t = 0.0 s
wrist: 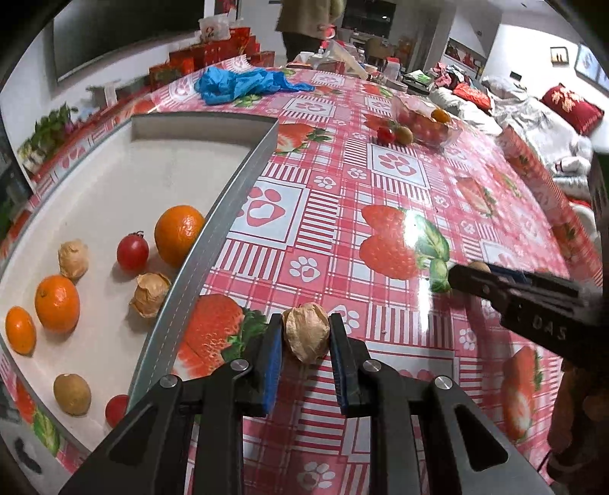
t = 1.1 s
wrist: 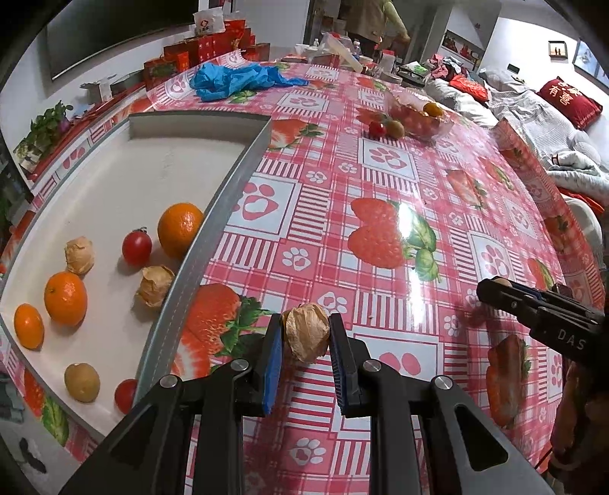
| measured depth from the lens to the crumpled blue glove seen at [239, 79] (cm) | 29.6 |
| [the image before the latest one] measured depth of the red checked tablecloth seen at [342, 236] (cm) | 17.1 |
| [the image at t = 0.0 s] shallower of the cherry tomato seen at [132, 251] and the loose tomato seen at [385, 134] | cherry tomato |
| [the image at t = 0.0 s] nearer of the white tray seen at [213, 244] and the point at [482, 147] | white tray seen at [213, 244] |
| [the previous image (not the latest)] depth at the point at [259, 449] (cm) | 8.9 |
